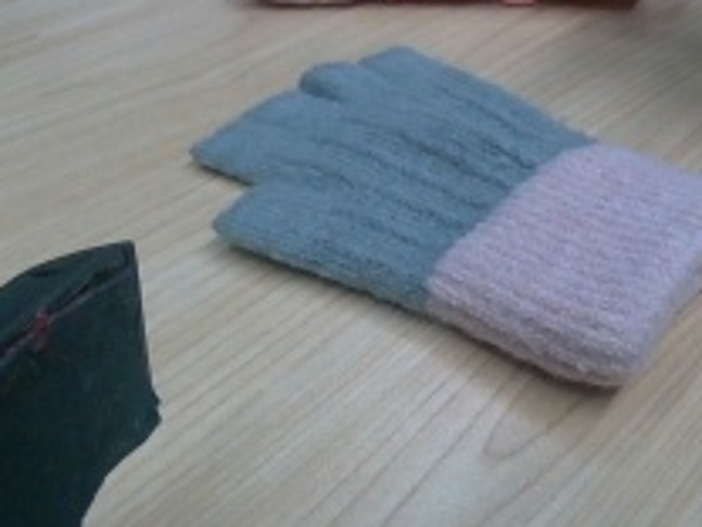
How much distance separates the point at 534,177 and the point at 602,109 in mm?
78

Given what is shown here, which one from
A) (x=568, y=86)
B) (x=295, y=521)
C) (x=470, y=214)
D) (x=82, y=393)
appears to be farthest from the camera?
(x=568, y=86)

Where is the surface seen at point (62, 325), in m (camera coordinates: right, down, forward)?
(-0.029, 0.006, 0.079)

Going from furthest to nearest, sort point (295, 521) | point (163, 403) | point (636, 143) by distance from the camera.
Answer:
point (636, 143)
point (163, 403)
point (295, 521)

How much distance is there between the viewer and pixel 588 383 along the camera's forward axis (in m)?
0.152

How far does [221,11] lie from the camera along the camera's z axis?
1.132 ft

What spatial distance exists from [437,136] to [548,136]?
3.4 centimetres

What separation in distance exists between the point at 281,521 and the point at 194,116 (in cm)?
16.7

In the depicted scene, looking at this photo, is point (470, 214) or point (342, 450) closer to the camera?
point (342, 450)

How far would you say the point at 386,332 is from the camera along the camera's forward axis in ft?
0.584

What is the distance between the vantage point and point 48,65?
310 mm

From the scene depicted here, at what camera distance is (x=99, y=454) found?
86mm

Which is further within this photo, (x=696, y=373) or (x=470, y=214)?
(x=470, y=214)

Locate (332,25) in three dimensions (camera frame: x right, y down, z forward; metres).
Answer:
(-0.007, -0.105, 0.323)

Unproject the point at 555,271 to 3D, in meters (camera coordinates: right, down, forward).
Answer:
(0.046, 0.002, 0.162)

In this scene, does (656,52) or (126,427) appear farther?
(656,52)

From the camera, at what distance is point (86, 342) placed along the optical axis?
8.3 centimetres

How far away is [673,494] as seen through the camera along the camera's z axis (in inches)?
5.41

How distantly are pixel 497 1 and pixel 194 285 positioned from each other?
21.7 cm

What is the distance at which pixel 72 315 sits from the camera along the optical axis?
0.081 metres

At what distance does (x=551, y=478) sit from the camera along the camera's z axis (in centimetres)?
14.3

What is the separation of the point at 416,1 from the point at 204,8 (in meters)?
0.099

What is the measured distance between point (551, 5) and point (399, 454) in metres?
0.250
